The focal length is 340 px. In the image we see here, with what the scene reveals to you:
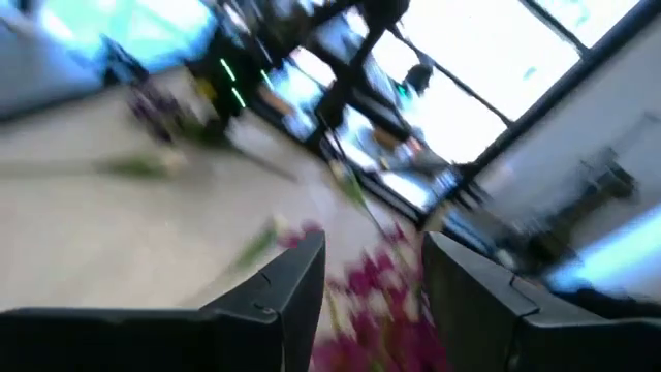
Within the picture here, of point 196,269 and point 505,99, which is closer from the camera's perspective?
point 196,269

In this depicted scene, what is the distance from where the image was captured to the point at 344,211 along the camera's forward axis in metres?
0.793

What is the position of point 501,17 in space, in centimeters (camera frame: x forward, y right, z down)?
(286.3, 145.1, -149.3)

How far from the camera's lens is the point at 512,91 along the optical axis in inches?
124.16

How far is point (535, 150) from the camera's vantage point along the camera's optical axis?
10.390ft

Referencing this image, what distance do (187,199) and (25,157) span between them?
0.215 metres

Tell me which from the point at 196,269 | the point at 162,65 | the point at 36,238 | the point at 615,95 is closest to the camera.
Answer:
the point at 36,238

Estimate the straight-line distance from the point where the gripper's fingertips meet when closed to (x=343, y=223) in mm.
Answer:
652

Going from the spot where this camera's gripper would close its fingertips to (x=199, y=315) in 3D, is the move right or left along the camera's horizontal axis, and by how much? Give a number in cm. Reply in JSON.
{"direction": "left", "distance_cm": 2.5}

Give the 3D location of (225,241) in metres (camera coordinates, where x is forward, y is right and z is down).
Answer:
(0.546, -0.177, 0.084)

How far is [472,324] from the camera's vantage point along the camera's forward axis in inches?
2.45

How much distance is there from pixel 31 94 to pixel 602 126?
3.720 metres

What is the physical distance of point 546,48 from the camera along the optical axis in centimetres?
290.7

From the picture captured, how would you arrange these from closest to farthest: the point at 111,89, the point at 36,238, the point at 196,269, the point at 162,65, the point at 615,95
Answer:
the point at 36,238, the point at 196,269, the point at 111,89, the point at 162,65, the point at 615,95

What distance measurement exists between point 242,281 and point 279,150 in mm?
377

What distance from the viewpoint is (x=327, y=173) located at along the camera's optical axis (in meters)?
0.866

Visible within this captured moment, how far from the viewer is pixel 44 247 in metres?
0.396

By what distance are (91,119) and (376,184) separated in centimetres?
65.4

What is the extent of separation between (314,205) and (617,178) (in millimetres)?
3429

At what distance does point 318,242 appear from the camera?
0.317 ft

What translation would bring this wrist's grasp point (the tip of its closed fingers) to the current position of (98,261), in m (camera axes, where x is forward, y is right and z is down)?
(0.310, -0.308, 0.073)

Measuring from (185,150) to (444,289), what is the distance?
644 millimetres

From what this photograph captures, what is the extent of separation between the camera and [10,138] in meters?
0.459

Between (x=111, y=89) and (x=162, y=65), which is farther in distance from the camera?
(x=162, y=65)

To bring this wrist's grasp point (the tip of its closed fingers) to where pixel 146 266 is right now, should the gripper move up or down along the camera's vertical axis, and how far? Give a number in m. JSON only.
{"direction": "down", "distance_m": 0.084}

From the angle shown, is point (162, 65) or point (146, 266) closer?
point (146, 266)

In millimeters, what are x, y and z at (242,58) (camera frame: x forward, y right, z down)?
(535, -147, -211)
